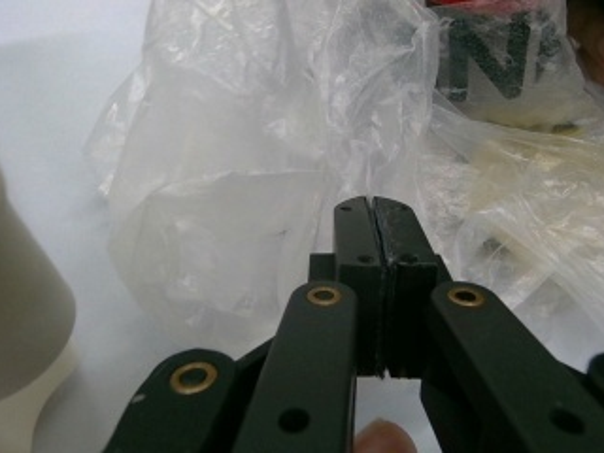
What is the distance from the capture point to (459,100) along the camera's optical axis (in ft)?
0.504

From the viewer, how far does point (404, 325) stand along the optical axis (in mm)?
79

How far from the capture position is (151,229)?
128 mm

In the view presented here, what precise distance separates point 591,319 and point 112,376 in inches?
5.79

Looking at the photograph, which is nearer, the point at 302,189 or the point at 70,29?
the point at 302,189

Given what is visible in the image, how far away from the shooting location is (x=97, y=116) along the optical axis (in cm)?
16.1

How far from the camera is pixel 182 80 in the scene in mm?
169

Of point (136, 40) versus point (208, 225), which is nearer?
point (208, 225)

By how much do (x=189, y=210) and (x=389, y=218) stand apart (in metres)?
0.071

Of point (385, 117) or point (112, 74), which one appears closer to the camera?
point (385, 117)

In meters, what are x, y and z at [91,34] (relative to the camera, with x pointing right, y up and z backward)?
(-0.096, 0.088, -0.192)

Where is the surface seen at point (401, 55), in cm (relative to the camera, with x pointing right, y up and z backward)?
(3.6, 6.2, -14.7)

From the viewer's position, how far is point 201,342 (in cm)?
11.1

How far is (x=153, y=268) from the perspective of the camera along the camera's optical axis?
0.119 metres

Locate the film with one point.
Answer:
(240, 189)

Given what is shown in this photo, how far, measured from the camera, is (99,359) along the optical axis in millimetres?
116

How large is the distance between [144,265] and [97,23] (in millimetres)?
143

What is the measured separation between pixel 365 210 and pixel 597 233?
0.101m
